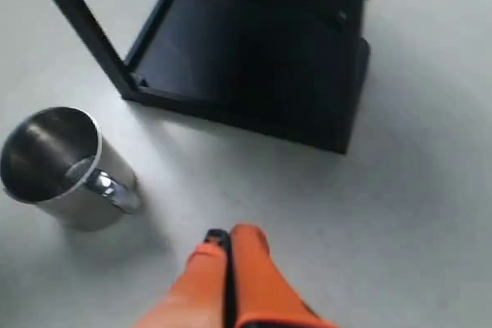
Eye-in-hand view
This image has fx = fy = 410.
Q: How far forward until the jaws are level with the mug?
A: Around 24.9 cm.
Q: How far do I shift left or right to line up with the mug?
A: 15.9 cm left.
